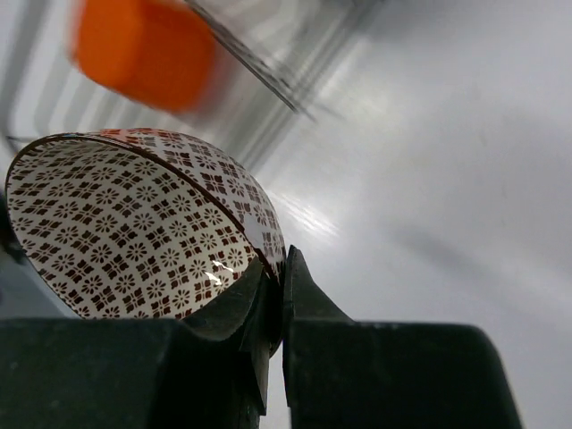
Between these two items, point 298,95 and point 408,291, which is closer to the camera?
point 408,291

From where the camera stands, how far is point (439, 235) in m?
0.277

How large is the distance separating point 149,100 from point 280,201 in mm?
154

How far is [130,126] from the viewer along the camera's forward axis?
0.415 metres

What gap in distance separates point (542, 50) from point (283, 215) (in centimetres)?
23.4

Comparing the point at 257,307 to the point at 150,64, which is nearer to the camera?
the point at 257,307

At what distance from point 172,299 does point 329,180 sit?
0.585 feet

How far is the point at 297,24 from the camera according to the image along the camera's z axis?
308mm

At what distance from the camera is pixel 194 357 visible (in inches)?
1.65

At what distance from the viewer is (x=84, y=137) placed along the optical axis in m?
0.118

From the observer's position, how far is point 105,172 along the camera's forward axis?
0.508 feet

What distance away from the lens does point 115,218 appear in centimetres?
16.9

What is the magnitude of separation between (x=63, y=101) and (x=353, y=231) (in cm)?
43.2

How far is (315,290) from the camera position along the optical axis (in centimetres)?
9.7

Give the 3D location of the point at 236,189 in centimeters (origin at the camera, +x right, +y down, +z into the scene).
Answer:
(-2.1, -0.8, 12.9)

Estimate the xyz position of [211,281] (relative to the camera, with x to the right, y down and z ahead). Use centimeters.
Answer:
(-4.2, 3.6, 18.3)

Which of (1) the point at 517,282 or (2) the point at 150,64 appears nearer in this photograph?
(1) the point at 517,282
